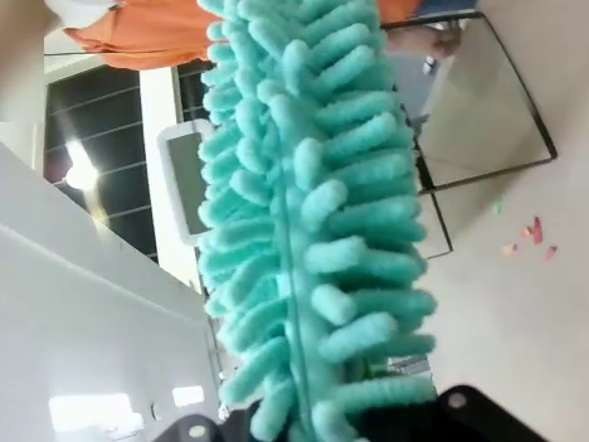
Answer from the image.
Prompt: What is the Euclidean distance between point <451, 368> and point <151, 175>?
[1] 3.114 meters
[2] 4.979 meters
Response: [2]

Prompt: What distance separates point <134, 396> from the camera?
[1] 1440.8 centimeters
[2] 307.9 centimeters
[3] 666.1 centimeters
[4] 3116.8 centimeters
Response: [2]

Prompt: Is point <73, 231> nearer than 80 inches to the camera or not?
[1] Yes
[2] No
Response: [2]

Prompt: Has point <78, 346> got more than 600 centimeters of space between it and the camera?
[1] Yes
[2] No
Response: [2]

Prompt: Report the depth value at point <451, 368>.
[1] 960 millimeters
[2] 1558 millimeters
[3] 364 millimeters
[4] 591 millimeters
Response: [1]

